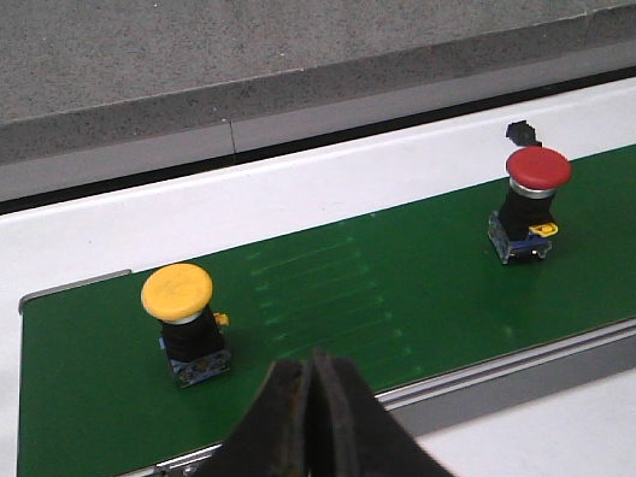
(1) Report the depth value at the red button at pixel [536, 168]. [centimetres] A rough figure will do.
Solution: 36 cm, roughly.
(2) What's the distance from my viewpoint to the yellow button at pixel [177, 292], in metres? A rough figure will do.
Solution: The camera is 0.31 m from the yellow button at pixel [177, 292].
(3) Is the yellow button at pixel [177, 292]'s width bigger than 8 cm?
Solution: Nope
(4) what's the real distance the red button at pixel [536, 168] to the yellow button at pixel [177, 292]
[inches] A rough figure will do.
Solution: Approximately 9 in.
